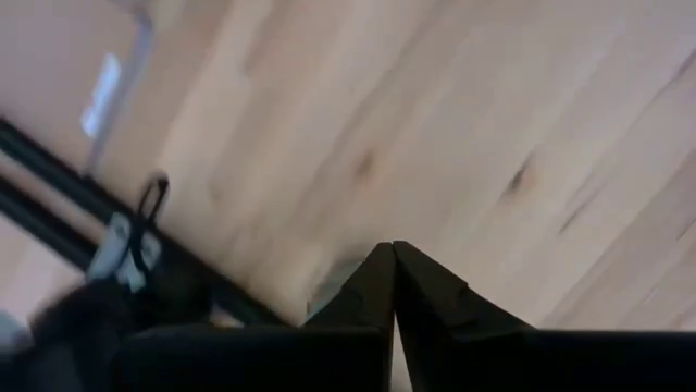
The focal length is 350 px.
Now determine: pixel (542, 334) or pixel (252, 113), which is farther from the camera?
Pixel (252, 113).

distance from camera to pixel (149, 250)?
~30.6 centimetres.

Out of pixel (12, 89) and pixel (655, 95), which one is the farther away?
Pixel (12, 89).

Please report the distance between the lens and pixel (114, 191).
~32.4 centimetres.

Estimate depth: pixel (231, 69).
~29.1 centimetres.

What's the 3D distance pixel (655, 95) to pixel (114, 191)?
~44.8 centimetres.

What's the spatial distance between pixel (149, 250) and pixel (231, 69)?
~17.2 centimetres.

